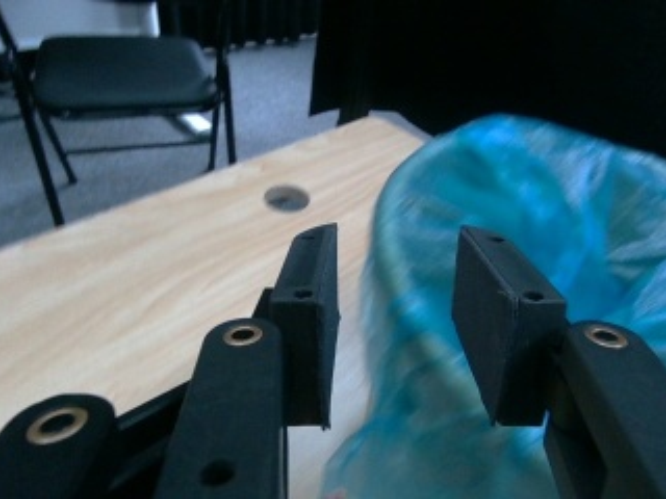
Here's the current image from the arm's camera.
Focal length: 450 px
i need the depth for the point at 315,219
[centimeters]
48.3 cm
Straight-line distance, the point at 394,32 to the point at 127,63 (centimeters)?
79.8 cm
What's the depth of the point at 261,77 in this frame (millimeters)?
2190 mm
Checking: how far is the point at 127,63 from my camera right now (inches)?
43.1 in
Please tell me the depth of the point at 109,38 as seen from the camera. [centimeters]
118.2 cm
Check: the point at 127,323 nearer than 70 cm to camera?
yes
